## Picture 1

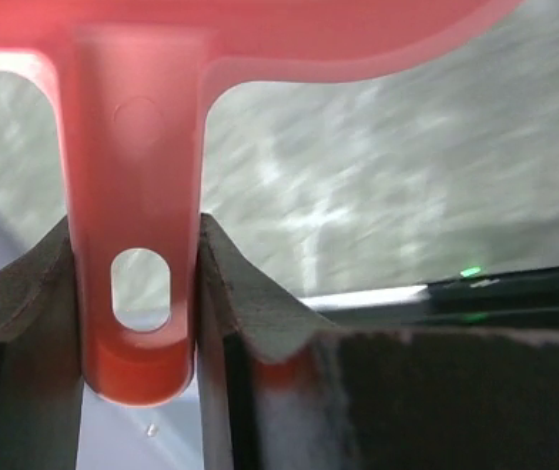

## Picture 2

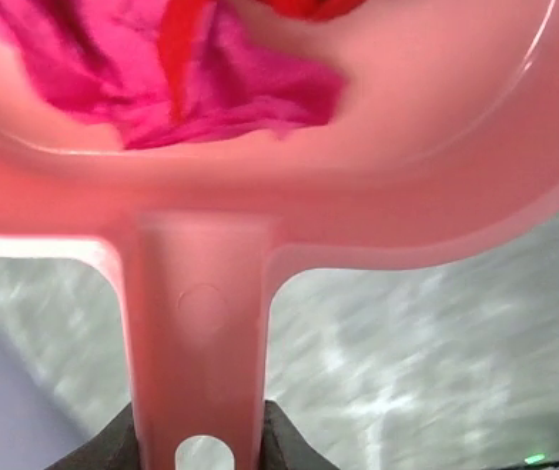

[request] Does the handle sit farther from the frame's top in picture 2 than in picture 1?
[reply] yes
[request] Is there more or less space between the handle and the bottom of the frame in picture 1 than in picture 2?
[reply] more
